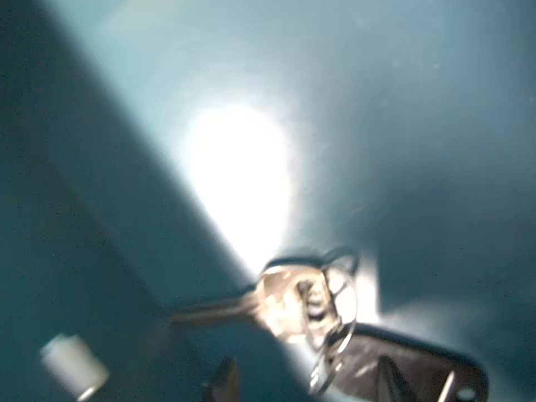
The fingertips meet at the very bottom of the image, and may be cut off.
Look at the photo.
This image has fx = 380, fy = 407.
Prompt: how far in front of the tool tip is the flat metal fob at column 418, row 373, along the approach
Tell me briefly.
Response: 15mm forward.

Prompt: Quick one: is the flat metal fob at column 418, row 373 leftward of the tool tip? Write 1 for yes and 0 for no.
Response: 0

